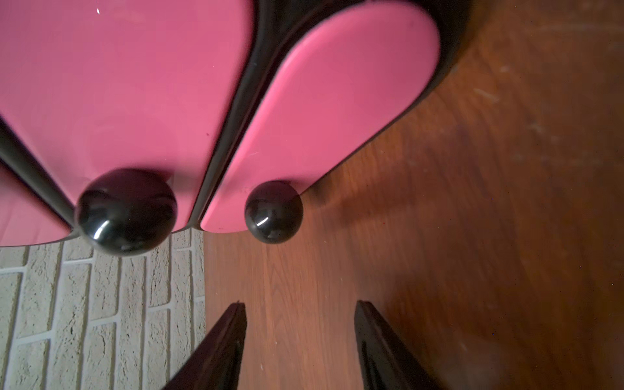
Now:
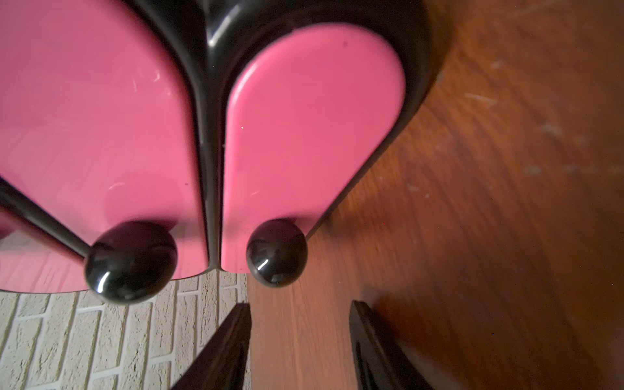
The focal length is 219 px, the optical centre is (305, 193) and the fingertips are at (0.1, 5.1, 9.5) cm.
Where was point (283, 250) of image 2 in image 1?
[283, 210]
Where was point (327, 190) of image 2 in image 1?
[331, 156]
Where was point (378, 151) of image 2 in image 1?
[388, 126]
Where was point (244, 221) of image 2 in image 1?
[245, 180]
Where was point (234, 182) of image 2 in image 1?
[254, 139]
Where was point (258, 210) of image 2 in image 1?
[260, 170]
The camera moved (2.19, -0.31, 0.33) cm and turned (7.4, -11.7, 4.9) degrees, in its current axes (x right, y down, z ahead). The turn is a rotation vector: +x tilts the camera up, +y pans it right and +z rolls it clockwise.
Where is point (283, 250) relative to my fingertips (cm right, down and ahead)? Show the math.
In image 1: (283, 210)
Lens distortion: small
Without the rotation = (283, 210) rotated by (-7.4, 11.7, -4.9) degrees = (331, 239)
Disparity in x = 331 - 283 = 48 px
Pixels from centre = 331 - 305 = 26 px
Depth = (focal length · move right - pixels from centre · move ahead) / disparity = (219 · 2.19 - 26 · 0.33) / 48 = (479.61 - 8.58) / 48 = 471.03 / 48 = 9.8 cm
Right of the camera ≈ -1.0 cm
Down from the camera ≈ 2.4 cm
Offset = (right, down, depth) - fingertips = (-1.0, 2.4, 9.8) - (0.1, 5.1, 9.5) = (-1.1, -2.7, 0.3) cm
Between the fingers? no
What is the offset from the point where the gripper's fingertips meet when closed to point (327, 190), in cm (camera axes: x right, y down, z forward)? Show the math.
In image 1: (331, 156)
Lens distortion: small
Without the rotation = (331, 156) rotated by (-7.4, 11.7, -4.9) degrees = (375, 180)
Disparity in x = 375 - 327 = 48 px
Pixels from centre = 375 - 305 = 70 px
Depth = (focal length · move right - pixels from centre · move ahead) / disparity = (219 · 2.19 - 70 · 0.33) / 48 = (479.61 - 23.1) / 48 = 456.51 / 48 = 9.5 cm
Right of the camera = (x - centre x) · depth / focal length = (327 - 305) · 9.5 / 219 = 1.0 cm
Down from the camera = (y - centre y) · depth / focal length = (190 - 193) · 9.5 / 219 = -0.1 cm
Offset = (right, down, depth) - fingertips = (1.0, -0.1, 9.5) - (0.1, 5.1, 9.5) = (0.9, -5.2, 0.0) cm
Between the fingers? no
